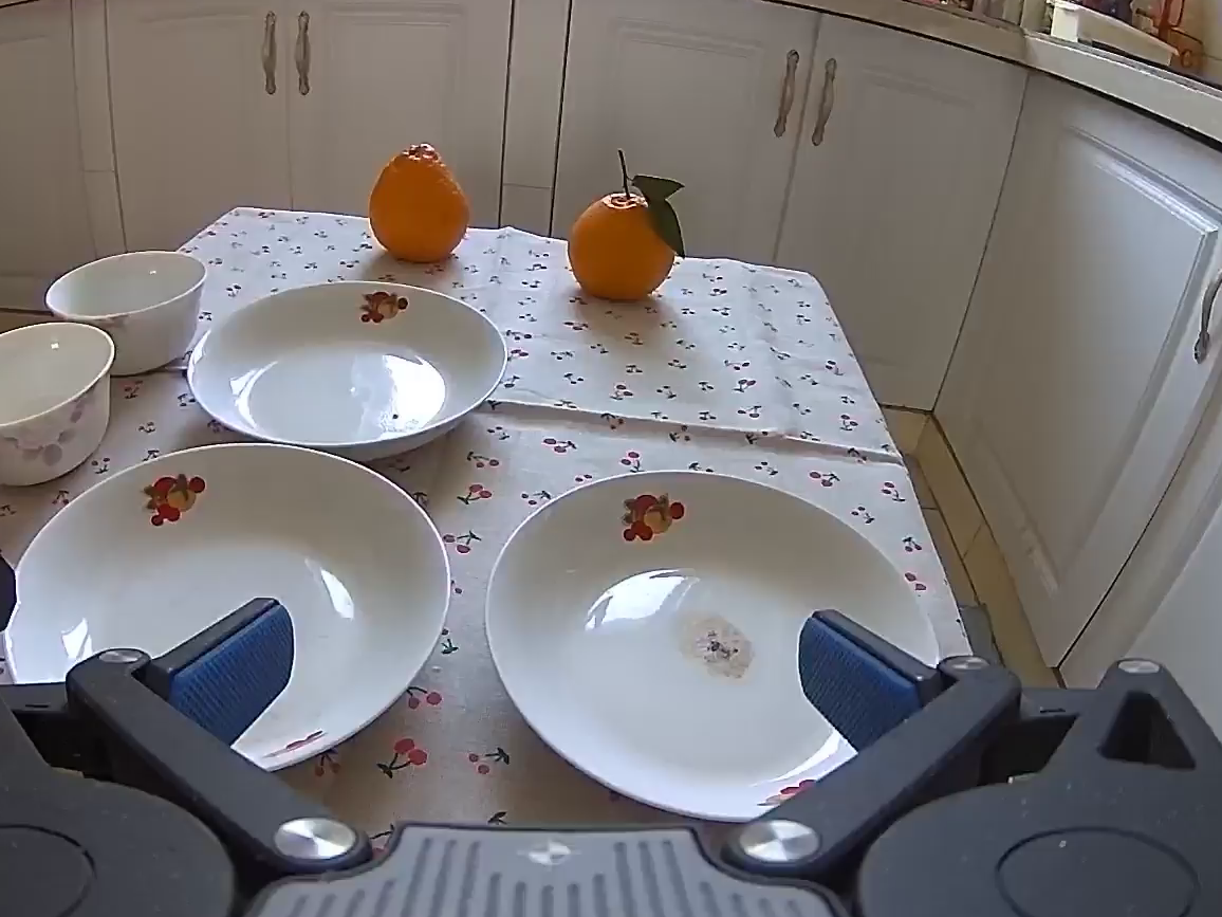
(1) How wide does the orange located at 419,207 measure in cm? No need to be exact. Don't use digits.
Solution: eight centimetres
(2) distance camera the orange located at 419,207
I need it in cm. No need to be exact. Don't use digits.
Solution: sixty centimetres
